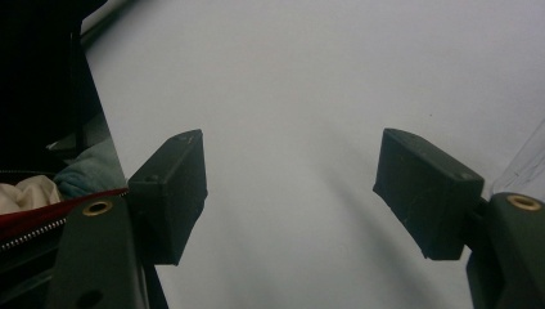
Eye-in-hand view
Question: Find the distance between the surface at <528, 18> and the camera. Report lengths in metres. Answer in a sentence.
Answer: Measured from the camera, the surface at <528, 18> is 0.160 metres away.

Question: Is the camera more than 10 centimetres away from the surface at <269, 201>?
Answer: Yes.

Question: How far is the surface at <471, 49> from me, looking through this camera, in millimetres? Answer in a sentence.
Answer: The camera is separated from the surface at <471, 49> by 165 millimetres.

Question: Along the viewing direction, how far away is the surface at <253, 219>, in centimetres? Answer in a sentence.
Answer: The camera sees the surface at <253, 219> at a depth of 17.0 centimetres.

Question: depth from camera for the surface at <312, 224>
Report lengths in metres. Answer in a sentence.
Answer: Measured from the camera, the surface at <312, 224> is 0.155 metres away.

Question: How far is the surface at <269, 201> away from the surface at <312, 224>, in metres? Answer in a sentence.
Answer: As the crow flies, the surface at <269, 201> to the surface at <312, 224> is 0.031 metres.

